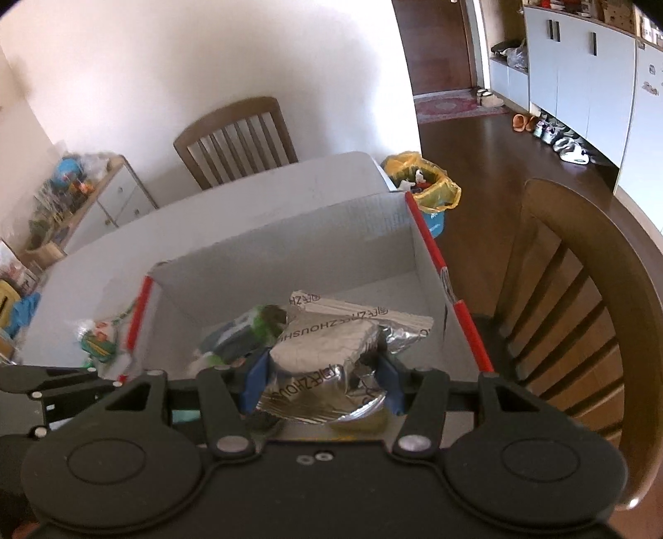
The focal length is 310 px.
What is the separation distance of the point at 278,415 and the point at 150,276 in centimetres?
24.0

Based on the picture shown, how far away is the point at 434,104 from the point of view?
7.174 feet

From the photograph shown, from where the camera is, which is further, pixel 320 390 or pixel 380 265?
pixel 380 265

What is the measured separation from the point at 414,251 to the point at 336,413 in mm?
208

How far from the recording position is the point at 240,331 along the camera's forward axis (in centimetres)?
28.1

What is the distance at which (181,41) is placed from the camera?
79.0cm

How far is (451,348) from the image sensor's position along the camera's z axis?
8.57 inches

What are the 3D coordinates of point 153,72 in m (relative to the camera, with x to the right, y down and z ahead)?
(-0.668, -0.824, 0.860)

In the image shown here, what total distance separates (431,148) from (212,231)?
5.868 feet

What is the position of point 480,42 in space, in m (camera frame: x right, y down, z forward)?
(1.332, -2.049, 1.778)

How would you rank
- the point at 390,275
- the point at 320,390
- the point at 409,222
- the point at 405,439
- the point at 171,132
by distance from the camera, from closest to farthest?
the point at 405,439, the point at 320,390, the point at 409,222, the point at 390,275, the point at 171,132

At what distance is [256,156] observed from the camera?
116.2cm

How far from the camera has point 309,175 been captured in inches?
20.43

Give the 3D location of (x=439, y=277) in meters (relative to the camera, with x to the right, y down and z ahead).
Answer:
(0.076, -0.004, 0.196)

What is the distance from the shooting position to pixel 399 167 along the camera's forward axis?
119.6 cm

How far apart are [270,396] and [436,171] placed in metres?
1.24

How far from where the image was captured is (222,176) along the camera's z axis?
1198 millimetres

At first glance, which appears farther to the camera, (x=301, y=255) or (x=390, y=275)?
(x=390, y=275)

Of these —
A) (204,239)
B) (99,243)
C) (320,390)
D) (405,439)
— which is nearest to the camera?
(405,439)

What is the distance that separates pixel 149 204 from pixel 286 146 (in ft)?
2.39

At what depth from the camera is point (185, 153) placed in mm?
1046

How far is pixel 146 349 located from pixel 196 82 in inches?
44.49

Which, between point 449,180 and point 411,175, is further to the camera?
point 411,175
